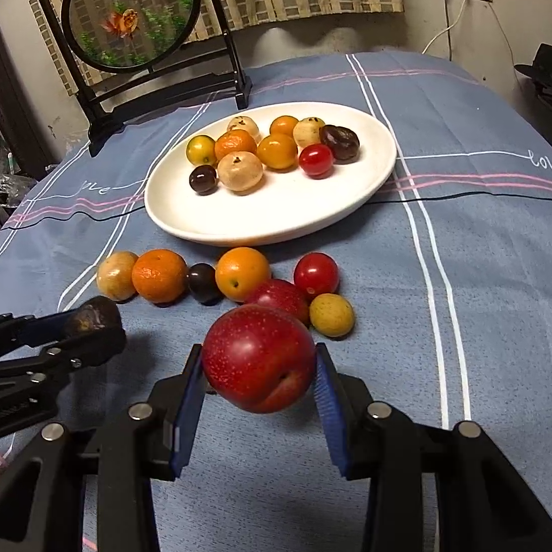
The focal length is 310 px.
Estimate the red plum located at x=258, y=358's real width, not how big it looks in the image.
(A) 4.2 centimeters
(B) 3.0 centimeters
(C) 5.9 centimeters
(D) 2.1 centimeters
A
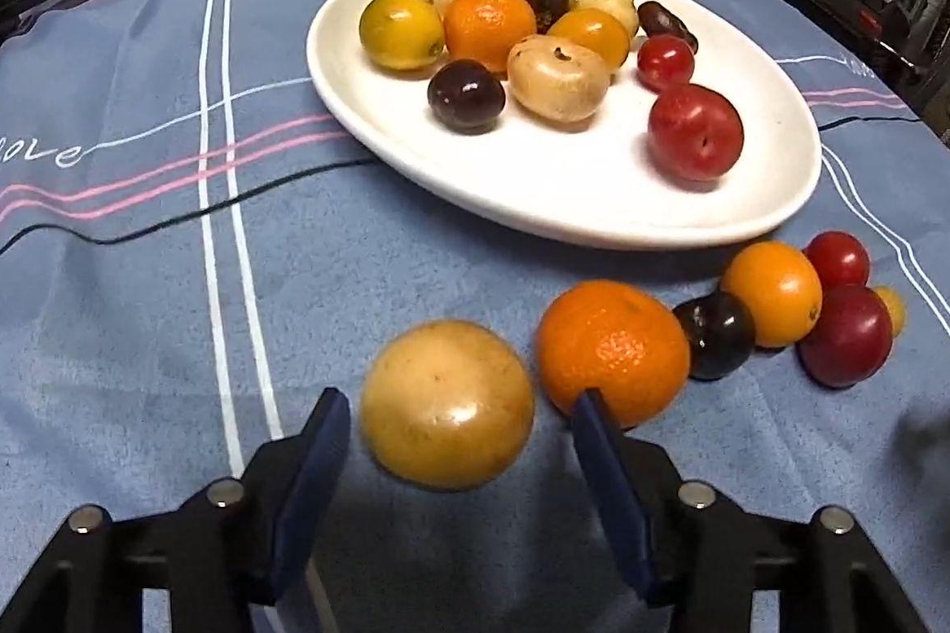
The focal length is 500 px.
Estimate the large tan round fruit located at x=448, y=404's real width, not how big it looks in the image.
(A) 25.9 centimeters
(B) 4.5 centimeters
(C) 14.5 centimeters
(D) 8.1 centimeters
B
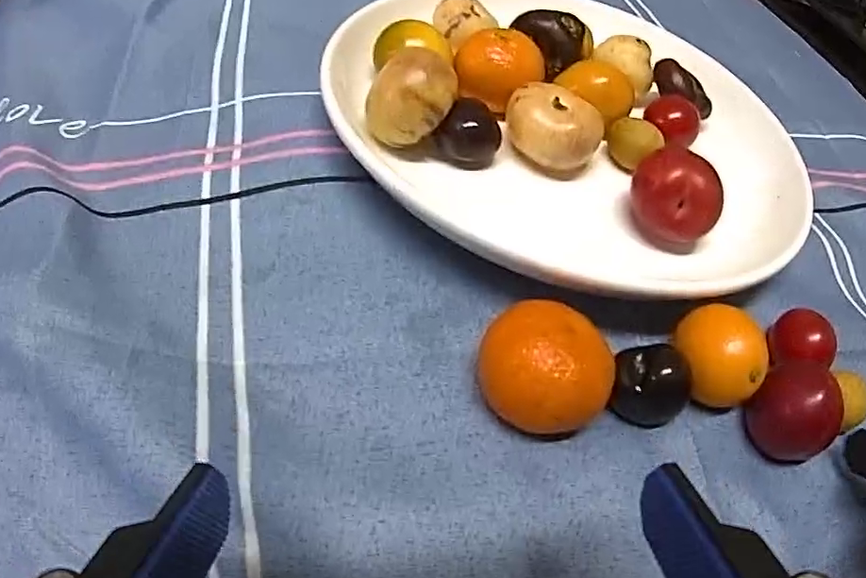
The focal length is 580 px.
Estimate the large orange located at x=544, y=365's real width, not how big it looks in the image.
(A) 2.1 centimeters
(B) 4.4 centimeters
B
